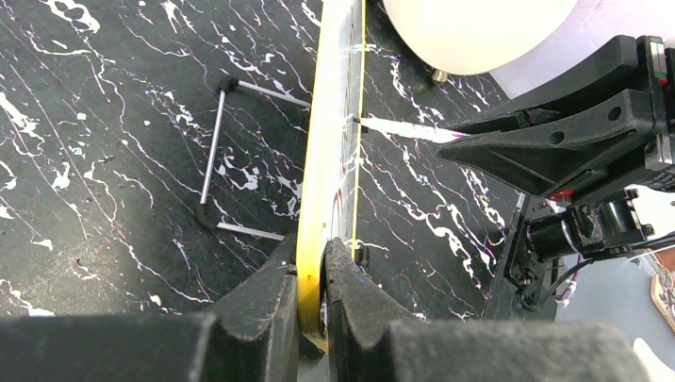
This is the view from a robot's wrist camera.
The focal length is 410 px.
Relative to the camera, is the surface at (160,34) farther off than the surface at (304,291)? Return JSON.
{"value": true}
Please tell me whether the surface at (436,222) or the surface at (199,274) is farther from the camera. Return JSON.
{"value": "surface at (436,222)"}
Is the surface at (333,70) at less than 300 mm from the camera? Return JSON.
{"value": true}
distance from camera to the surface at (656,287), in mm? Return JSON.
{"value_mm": 861}
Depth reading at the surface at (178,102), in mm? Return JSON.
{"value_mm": 359}
